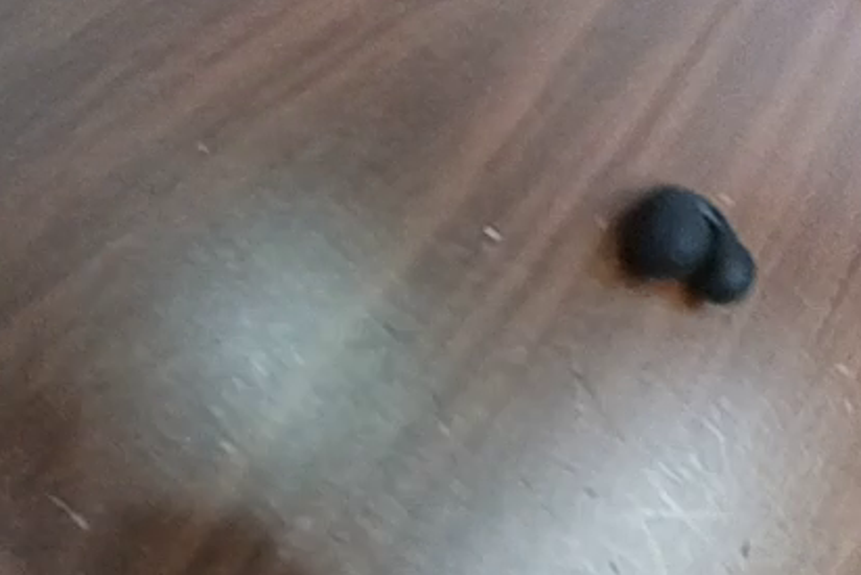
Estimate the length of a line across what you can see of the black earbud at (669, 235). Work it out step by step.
True span: about 2.7 cm
Endpoints: (621, 220), (753, 262)
Span in the image = sqrt((753 - 621)^2 + (262 - 220)^2) = 139 px
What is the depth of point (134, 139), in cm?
10.5
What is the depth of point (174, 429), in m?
0.101
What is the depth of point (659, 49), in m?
0.144
